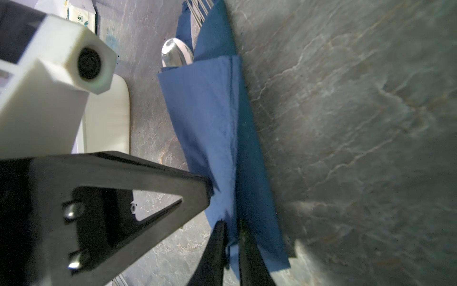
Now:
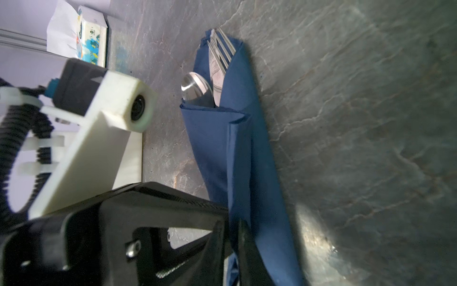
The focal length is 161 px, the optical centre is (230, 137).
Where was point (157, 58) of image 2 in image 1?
[142, 36]
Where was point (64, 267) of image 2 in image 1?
out of view
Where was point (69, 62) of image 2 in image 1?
moved
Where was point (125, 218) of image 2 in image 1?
moved
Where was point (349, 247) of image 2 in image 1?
[331, 202]
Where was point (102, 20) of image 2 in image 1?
[91, 6]
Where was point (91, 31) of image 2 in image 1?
[79, 17]
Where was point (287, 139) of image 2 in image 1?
[268, 96]
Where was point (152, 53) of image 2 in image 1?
[137, 32]
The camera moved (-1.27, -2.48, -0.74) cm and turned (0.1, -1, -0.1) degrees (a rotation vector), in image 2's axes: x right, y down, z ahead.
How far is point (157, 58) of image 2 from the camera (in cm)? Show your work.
Match in image 1: (142, 36)
Lens distortion: small, but non-square pixels can throw off triangulation
Depth ≈ 23.7 cm
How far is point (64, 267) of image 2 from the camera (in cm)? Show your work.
Match in image 1: out of view, so can't triangulate
Depth ≈ 6.5 cm
